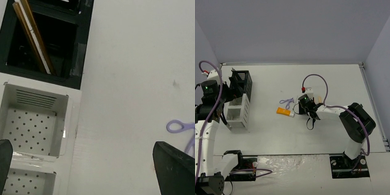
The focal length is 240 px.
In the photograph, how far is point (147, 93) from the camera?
0.470 metres

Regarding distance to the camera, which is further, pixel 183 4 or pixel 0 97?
pixel 183 4

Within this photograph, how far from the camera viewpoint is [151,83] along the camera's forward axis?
47.8cm

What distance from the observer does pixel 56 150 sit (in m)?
0.299

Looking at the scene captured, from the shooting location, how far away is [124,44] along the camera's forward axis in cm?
48.4

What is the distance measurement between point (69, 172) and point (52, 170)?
0.063ft

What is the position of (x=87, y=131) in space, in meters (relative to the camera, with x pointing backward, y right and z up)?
(-0.417, -0.017, -0.060)

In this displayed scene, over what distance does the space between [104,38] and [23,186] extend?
0.994 feet

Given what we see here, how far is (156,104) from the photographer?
46.9 centimetres

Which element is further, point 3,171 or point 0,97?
point 0,97

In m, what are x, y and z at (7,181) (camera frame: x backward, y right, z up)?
(-0.338, -0.132, -0.122)

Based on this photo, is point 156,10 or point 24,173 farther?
point 156,10

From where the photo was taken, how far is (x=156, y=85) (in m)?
0.480

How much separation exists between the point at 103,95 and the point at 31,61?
0.138 metres

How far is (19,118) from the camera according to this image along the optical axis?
366mm

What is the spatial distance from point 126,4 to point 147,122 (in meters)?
0.245

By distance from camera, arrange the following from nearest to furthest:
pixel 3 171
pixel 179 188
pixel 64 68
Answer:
pixel 179 188 → pixel 3 171 → pixel 64 68

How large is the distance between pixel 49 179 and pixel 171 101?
0.963ft

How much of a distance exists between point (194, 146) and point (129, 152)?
5.40 inches

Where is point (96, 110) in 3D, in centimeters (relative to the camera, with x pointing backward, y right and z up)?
(-43.2, -0.2, -2.4)

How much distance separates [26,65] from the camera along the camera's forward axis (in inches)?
15.33

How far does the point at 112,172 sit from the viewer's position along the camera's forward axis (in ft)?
1.348

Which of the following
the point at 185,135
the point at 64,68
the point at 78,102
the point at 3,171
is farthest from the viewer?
the point at 185,135
